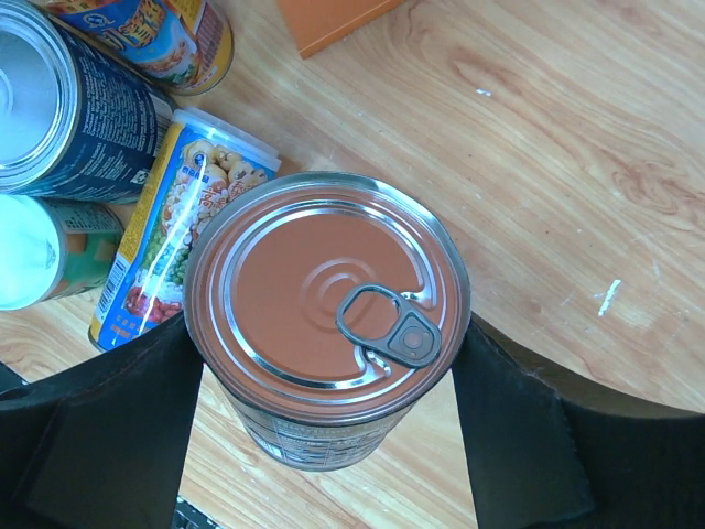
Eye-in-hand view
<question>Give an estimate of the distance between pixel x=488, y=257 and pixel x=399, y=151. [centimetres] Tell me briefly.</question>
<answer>Approximately 9.1 cm.</answer>
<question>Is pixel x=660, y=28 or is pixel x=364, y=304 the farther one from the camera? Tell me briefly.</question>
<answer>Looks like pixel x=660, y=28.</answer>
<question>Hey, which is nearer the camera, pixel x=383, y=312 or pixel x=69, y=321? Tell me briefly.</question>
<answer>Pixel x=383, y=312, I think.</answer>
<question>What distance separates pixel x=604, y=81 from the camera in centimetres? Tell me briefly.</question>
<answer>Looks like 26.8 cm.</answer>
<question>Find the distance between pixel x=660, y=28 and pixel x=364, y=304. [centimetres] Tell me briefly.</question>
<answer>Roughly 28.2 cm.</answer>
